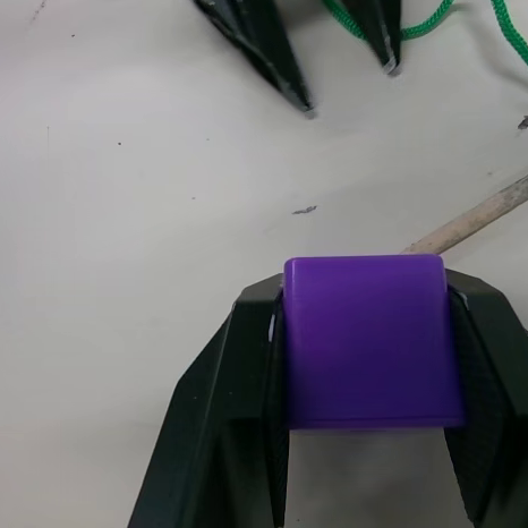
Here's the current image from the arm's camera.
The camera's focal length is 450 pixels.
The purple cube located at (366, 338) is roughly 3 cm across.
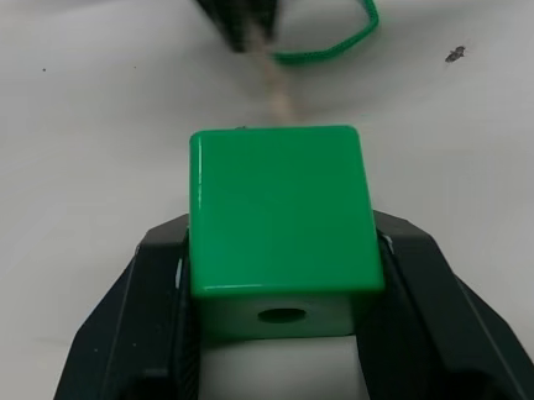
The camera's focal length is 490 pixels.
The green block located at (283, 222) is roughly 3 cm across.
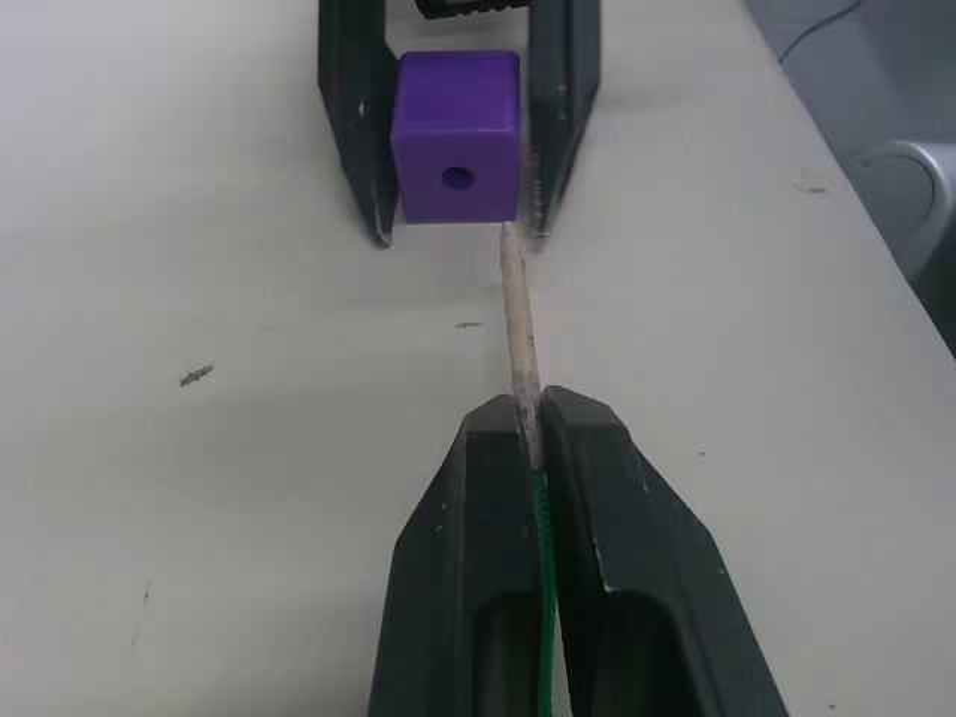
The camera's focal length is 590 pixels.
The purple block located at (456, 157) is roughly 3 cm across.
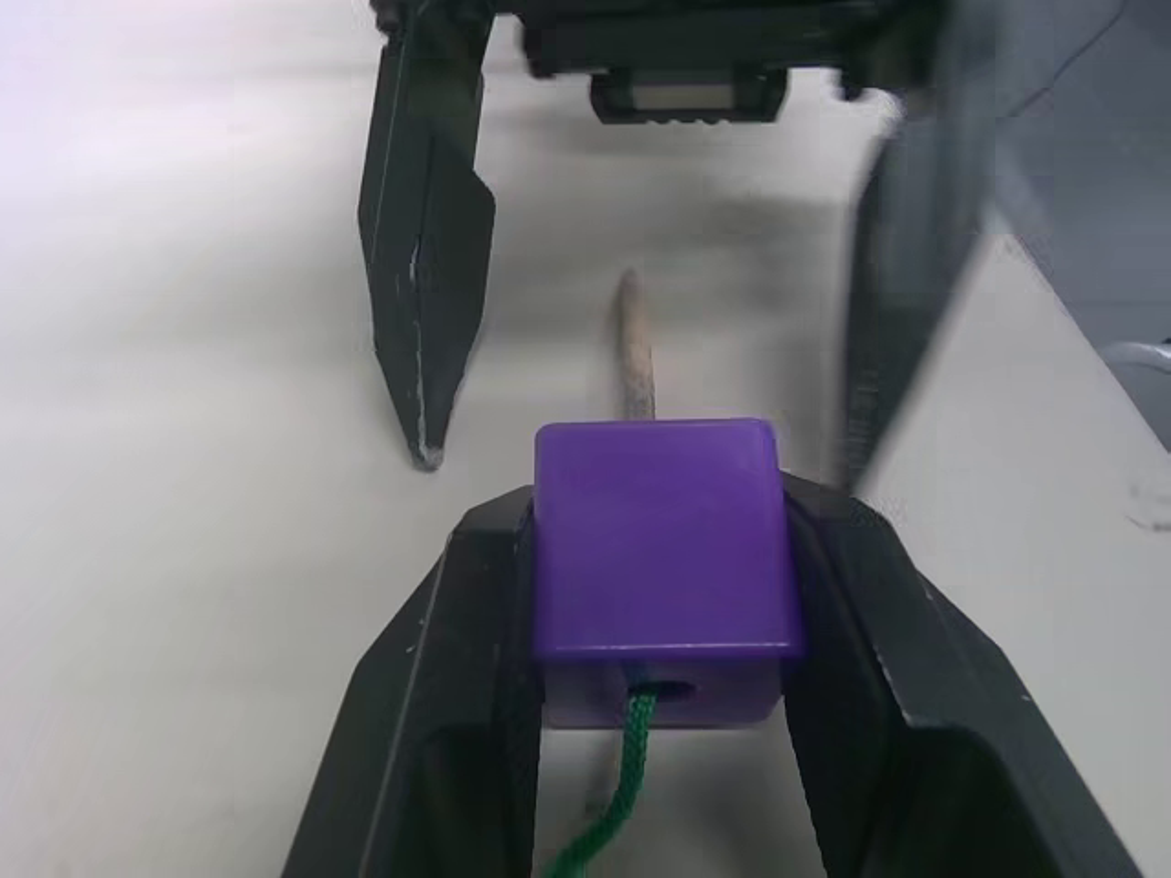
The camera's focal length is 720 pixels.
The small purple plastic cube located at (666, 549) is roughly 3 cm across.
